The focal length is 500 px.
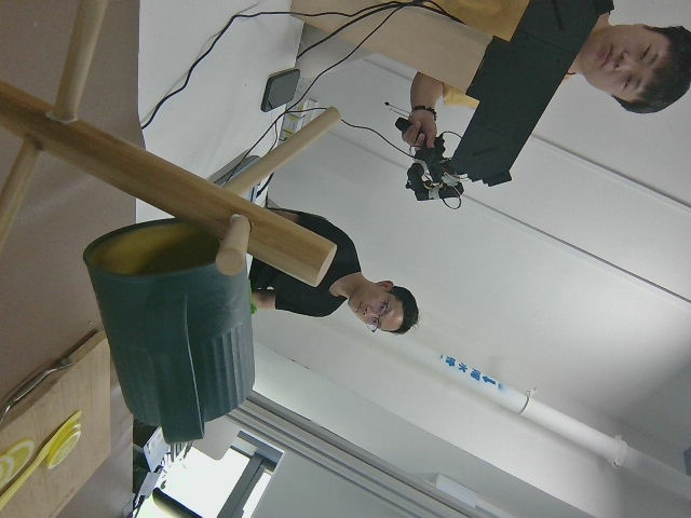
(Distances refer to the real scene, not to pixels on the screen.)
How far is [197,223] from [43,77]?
0.853 feet

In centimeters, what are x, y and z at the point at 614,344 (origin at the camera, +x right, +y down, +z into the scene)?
(147.9, 45.7, 276.1)

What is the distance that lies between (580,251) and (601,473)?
4.053ft

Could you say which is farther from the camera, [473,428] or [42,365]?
[473,428]

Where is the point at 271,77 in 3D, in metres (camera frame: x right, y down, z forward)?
(-0.162, -0.402, 1.092)

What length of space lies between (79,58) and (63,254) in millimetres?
364

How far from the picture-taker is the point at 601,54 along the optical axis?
114.5cm

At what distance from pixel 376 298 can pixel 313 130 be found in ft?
5.501

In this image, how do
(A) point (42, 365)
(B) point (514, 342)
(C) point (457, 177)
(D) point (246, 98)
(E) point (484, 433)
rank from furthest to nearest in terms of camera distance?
(B) point (514, 342), (E) point (484, 433), (C) point (457, 177), (D) point (246, 98), (A) point (42, 365)

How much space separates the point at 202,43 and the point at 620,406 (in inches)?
121.57

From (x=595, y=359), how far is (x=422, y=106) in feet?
6.936

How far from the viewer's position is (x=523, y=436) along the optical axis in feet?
9.057

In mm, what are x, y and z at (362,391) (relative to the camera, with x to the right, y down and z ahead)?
(87, 701, 2721)

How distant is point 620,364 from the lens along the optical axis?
281.1 centimetres

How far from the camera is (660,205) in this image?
229.0 centimetres

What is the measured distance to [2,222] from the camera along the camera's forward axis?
0.242 m

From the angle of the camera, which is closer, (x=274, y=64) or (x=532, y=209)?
(x=274, y=64)

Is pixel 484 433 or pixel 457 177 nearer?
pixel 457 177

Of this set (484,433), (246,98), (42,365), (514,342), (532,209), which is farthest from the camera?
(514,342)

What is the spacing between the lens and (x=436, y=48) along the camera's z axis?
97.4 cm

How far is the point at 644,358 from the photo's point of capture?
8.998 feet

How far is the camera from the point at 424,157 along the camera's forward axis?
1.280 m

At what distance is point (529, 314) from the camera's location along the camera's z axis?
284.5 cm
